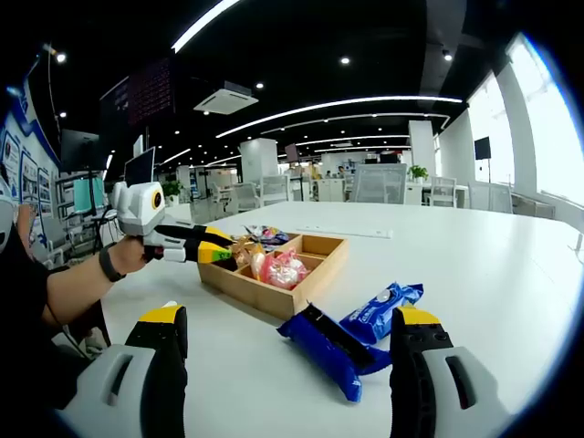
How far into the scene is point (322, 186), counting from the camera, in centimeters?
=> Around 552.2 cm.
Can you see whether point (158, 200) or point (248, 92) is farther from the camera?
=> Point (248, 92) is further.
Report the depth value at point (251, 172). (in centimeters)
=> Roughly 532.4 cm from the viewpoint.
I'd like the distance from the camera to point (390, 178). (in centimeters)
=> 119.9 cm.
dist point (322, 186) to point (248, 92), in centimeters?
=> That's roughly 343.8 cm.
